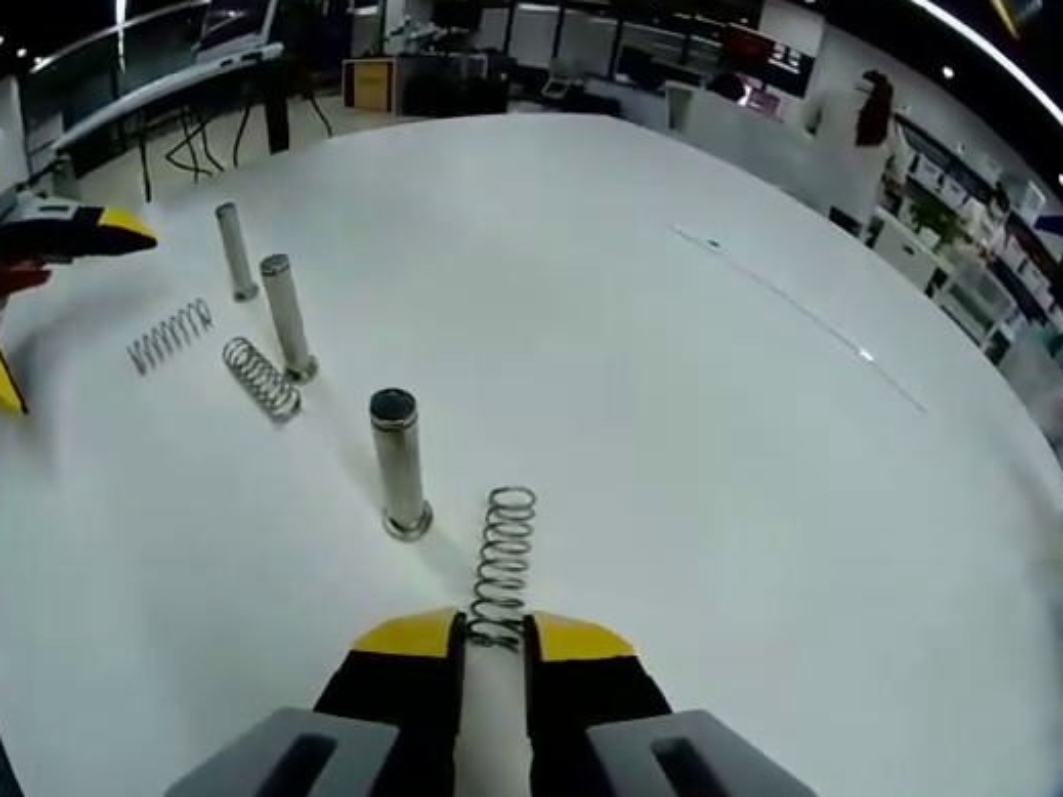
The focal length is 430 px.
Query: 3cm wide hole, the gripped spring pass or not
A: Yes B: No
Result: A
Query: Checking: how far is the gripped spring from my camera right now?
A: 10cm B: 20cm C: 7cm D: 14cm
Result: D
